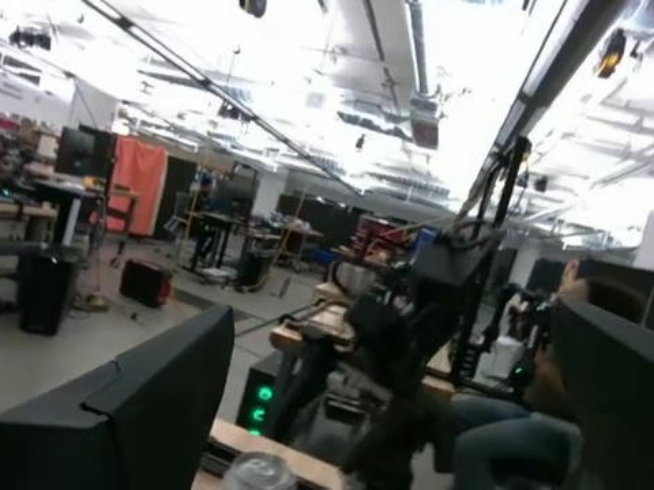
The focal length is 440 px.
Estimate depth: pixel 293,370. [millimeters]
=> Somewhere near 1973 millimeters.
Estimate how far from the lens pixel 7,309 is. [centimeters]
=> 347.2 centimeters, roughly.
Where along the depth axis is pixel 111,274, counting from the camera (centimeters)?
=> 508.2 centimeters.
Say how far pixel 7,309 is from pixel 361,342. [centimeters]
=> Straight line: 398.1 centimeters.
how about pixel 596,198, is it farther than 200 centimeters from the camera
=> yes
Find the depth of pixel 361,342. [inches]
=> The depth is 17.2 inches.
